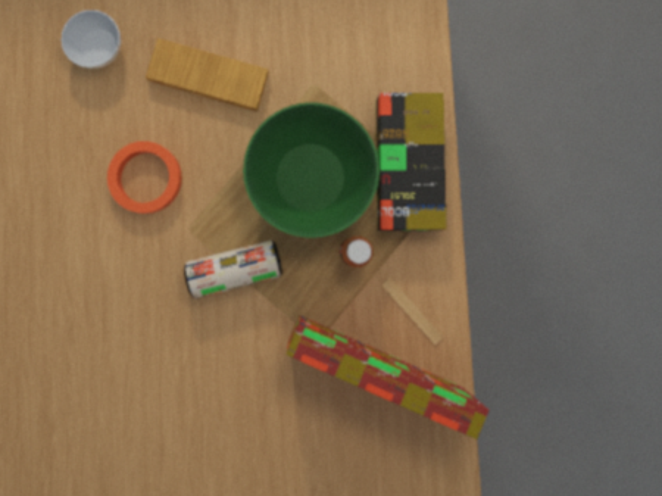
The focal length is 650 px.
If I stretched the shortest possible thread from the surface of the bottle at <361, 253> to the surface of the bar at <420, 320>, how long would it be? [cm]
4.1
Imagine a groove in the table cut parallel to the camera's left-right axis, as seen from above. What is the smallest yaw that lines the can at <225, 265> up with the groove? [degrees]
14
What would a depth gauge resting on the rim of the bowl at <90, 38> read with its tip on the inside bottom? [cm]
3.7
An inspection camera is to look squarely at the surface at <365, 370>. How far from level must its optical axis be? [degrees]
90
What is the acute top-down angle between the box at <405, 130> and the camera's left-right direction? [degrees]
90
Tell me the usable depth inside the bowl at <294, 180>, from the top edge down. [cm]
9.6
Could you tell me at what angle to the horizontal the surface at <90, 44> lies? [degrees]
1
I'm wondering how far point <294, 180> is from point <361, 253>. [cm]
16.9
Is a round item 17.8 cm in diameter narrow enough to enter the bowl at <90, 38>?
No
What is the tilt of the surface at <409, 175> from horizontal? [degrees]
0
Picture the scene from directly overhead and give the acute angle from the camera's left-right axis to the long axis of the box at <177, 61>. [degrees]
16
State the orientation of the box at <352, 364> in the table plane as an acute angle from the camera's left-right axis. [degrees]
23
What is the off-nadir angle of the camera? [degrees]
3
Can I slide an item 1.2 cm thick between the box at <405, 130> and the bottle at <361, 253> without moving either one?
Yes
